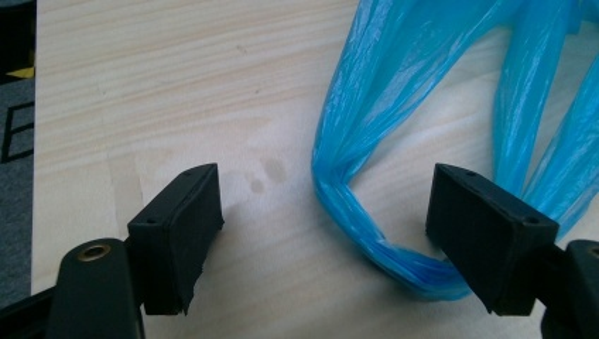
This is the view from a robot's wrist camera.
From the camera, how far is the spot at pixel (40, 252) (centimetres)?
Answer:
10.0cm
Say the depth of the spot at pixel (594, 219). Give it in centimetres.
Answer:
10.0cm
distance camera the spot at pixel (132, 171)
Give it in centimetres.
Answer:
11.5cm
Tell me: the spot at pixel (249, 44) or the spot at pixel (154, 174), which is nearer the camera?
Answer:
The spot at pixel (154, 174)
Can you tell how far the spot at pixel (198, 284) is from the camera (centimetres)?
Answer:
9.5cm
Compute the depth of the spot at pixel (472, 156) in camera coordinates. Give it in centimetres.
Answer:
11.8cm
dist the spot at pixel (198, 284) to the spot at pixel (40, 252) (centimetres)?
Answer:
5.5cm
